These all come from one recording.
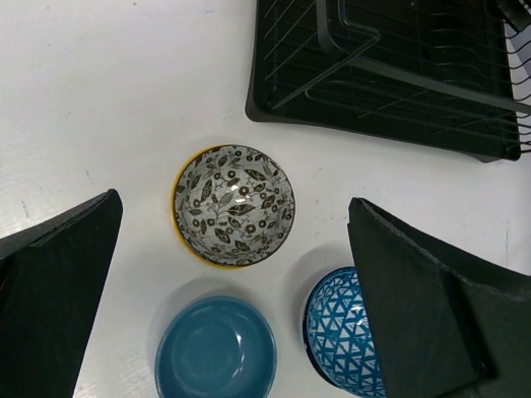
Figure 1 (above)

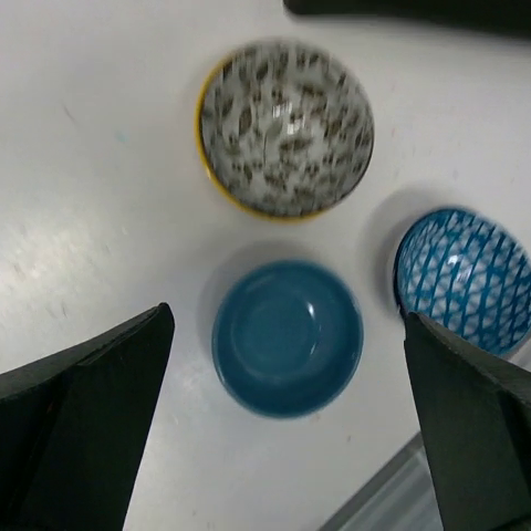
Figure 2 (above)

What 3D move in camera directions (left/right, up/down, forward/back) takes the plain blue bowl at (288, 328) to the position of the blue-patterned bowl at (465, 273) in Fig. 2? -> right 0.15 metres, up 0.04 metres, forward 0.03 metres
